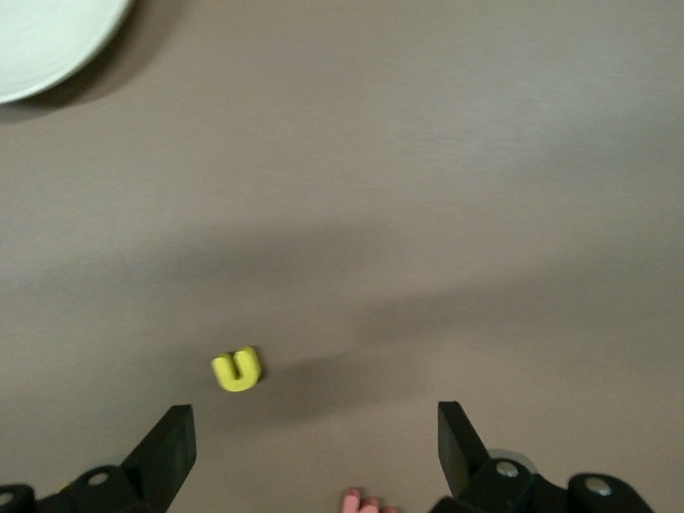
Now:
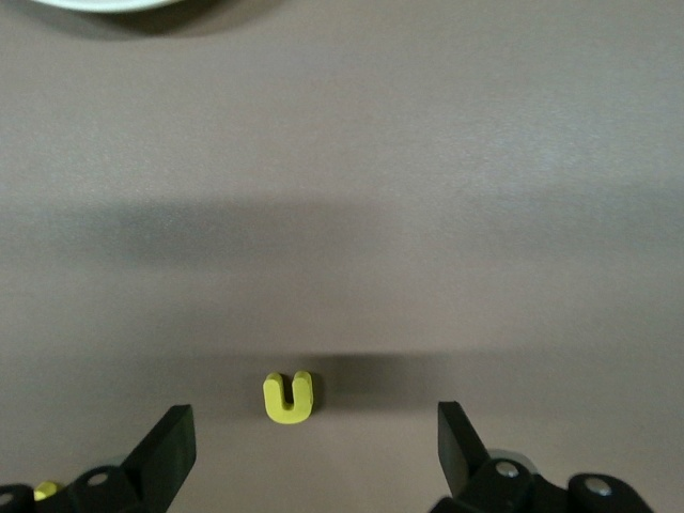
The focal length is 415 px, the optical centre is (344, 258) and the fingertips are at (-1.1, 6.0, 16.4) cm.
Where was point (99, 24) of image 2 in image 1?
[6, 111]
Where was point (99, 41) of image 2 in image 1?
[11, 123]
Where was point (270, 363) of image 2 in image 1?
[219, 346]
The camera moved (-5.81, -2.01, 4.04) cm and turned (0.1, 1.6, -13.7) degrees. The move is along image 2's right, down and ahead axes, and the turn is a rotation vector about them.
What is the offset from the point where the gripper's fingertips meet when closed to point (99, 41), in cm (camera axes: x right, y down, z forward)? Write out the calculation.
In image 1: (11, 123)
Lens distortion: small
Without the rotation = (11, 123) rotated by (-0.1, -1.6, 13.7) degrees = (35, 43)
Parallax in x = 35 - 99 = -64 px
Pixels from centre = 35 - 344 = -309 px
Depth = (focal length * move right - pixels from centre * move ahead) / parallax = (415 * (-5.81) - (-309) * 4.04) / (-64) = (-2411.15 - (-1248.36)) / (-64) = -1162.79 / (-64) = 18.2 cm
Right of the camera ≈ -10.9 cm
Down from the camera ≈ -9.7 cm
From the fingertips = (right, down, depth) - fingertips = (-10.9, -9.7, 18.2) - (-1.1, 6.0, 16.4) = (-9.8, -15.7, 1.8) cm
Between the fingers? no
